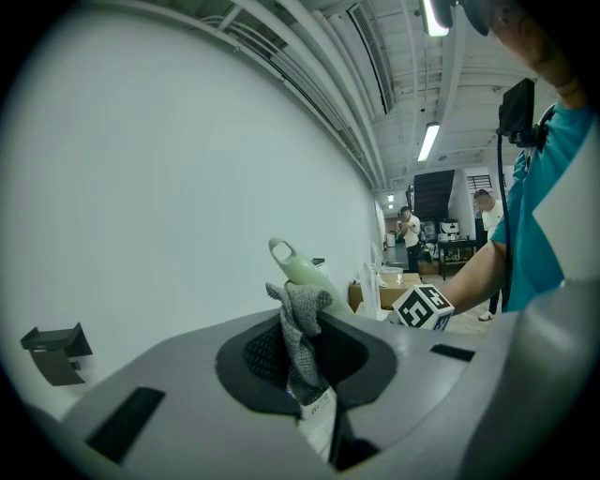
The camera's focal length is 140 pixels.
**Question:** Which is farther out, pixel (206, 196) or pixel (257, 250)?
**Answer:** pixel (257, 250)

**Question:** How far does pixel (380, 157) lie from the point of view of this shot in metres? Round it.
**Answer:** 2.2

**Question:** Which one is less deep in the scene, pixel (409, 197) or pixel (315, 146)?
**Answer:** pixel (315, 146)

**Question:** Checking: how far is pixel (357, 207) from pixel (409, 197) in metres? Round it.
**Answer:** 3.8

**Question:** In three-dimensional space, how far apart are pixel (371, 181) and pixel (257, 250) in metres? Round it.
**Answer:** 3.7

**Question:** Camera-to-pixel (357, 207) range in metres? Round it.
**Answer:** 2.3

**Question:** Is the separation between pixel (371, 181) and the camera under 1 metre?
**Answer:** no

